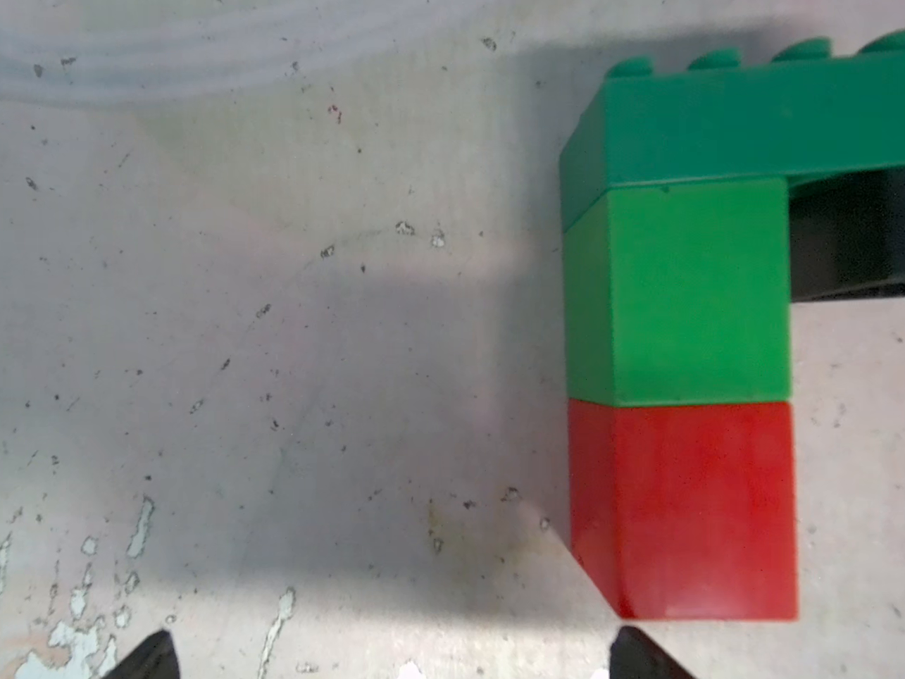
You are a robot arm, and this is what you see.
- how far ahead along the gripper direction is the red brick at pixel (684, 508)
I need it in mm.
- Around 6 mm to go.
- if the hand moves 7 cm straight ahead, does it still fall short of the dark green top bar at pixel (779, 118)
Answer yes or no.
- No
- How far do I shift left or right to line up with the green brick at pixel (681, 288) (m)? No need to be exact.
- From here, 0.05 m right.
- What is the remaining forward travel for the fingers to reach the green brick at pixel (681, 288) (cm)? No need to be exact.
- 2 cm forward.
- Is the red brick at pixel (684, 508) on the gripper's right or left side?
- The red brick at pixel (684, 508)? right.
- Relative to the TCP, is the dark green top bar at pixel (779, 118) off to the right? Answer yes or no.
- Yes
